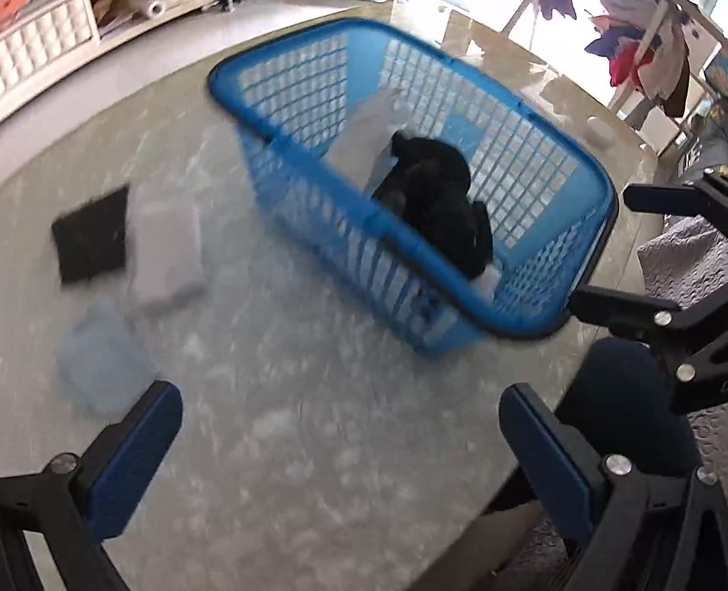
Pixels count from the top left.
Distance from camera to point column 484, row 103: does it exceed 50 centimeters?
No.
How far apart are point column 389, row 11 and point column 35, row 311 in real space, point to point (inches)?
27.8
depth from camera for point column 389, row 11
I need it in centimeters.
53.9
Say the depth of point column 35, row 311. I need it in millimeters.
240
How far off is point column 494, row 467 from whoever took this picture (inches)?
10.0
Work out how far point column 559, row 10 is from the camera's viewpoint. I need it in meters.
0.661
